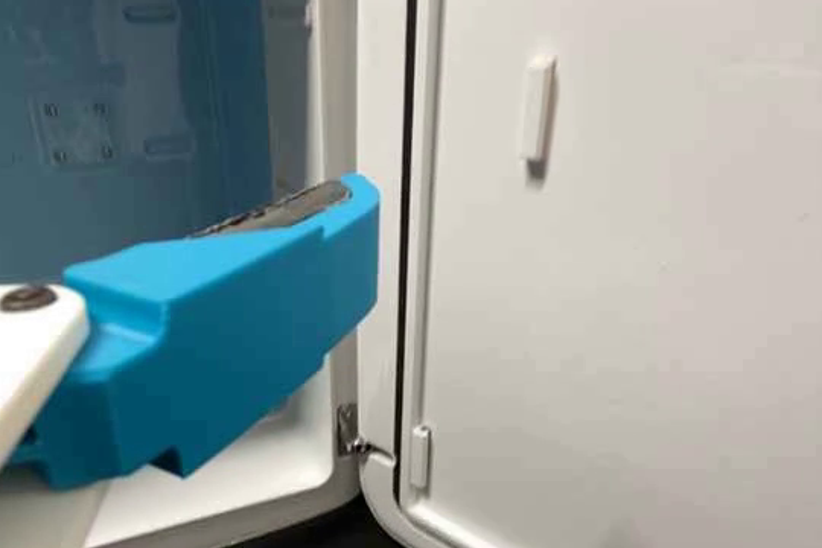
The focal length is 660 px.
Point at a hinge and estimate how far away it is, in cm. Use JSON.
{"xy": [349, 440], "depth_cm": 37.1}
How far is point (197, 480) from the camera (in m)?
0.391
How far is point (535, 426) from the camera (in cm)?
28.8
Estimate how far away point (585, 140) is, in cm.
23.8
